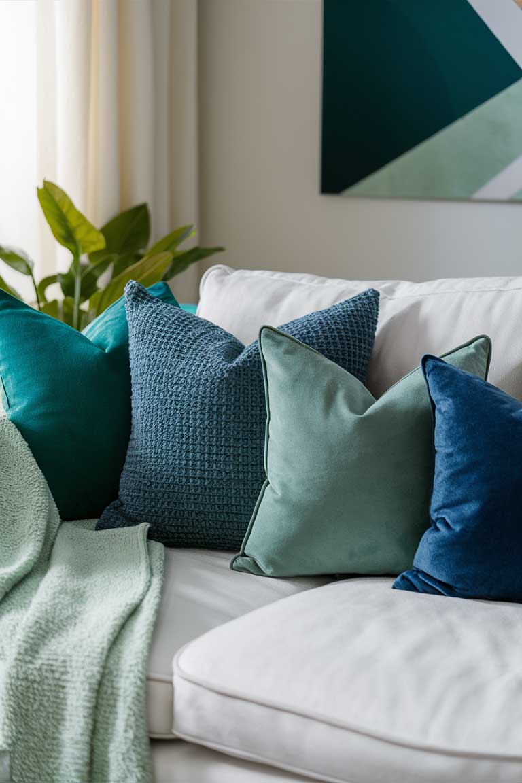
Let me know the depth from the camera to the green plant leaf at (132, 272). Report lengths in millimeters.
Relative to the camera, the green plant leaf at (132, 272) sits at a depth of 3516 mm.

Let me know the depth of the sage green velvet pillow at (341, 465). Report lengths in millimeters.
Relative to the camera, the sage green velvet pillow at (341, 465) sits at a depth of 2189 mm.

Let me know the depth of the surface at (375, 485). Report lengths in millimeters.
Relative to the camera, the surface at (375, 485) sits at a depth of 2190 mm.

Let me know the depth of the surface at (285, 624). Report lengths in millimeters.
Relative to the camera, the surface at (285, 624) sits at a depth of 1987 mm.

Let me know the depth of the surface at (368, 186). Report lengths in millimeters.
Relative to the camera, the surface at (368, 186) sits at a depth of 4181 mm.

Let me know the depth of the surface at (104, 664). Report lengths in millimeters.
Relative to the camera, the surface at (104, 664) sits at a depth of 1944 mm.

